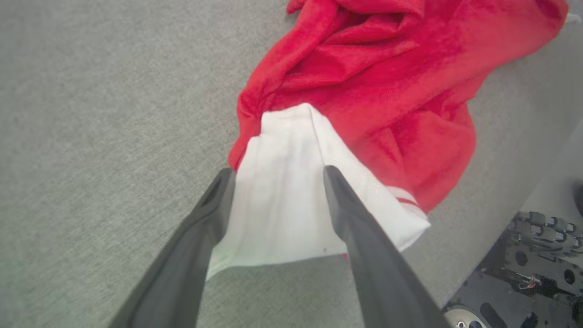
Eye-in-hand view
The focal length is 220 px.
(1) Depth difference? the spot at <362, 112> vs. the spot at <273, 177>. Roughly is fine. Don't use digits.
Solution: Four centimetres.
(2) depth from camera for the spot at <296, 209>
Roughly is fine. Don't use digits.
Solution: Eleven centimetres.
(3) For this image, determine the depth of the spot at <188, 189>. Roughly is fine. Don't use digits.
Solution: Fourteen centimetres.
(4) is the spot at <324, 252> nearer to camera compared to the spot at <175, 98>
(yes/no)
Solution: Yes.
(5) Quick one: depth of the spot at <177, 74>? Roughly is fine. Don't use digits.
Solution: Sixteen centimetres.
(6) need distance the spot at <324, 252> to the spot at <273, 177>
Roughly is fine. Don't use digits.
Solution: Four centimetres.
